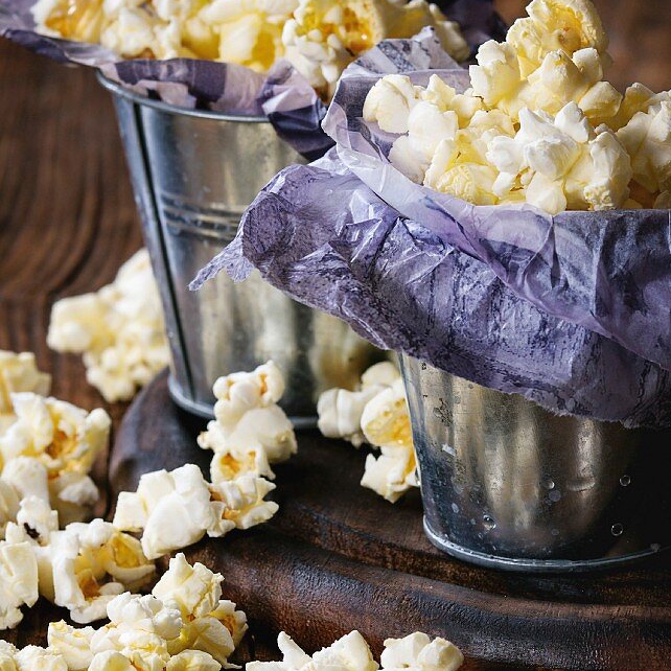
What is the longest measurement of the galvanized metal bucket at x=195, y=230? Round it. Write numbers in words.
eleven centimetres
